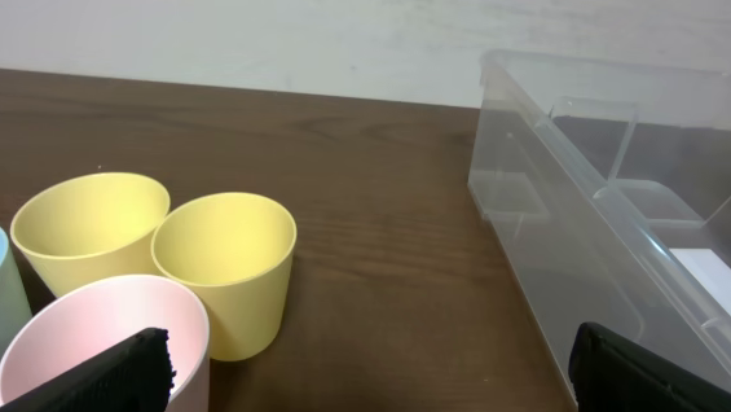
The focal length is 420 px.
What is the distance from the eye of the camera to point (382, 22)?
546 millimetres

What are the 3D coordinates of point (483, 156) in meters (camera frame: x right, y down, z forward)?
(0.112, -0.048, 0.402)

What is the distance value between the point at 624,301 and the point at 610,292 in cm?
1.2

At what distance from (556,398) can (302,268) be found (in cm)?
19.8

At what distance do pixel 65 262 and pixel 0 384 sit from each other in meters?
0.065

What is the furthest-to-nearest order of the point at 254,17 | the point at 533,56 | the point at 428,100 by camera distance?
the point at 428,100 > the point at 254,17 > the point at 533,56

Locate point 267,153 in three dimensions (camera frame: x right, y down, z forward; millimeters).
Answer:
(-109, -58, 463)

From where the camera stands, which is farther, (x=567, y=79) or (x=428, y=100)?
(x=428, y=100)

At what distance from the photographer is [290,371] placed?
26.4cm

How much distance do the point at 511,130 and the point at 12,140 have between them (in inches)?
19.48

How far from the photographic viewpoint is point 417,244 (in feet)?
1.221

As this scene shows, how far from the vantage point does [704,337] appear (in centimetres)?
15.2

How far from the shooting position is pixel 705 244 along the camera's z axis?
40.5 centimetres

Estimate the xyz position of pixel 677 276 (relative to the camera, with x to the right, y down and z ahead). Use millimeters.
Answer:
(124, 28, 167)

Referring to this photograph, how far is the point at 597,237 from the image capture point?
0.224m

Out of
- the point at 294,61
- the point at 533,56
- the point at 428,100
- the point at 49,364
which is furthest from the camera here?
the point at 428,100

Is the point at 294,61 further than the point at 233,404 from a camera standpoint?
Yes

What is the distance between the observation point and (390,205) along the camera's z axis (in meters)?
0.411

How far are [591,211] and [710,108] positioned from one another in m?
0.320

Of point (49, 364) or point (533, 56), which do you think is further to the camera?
point (533, 56)

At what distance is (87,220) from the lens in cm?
26.4

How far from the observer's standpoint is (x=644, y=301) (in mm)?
192

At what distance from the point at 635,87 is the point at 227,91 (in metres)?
0.492
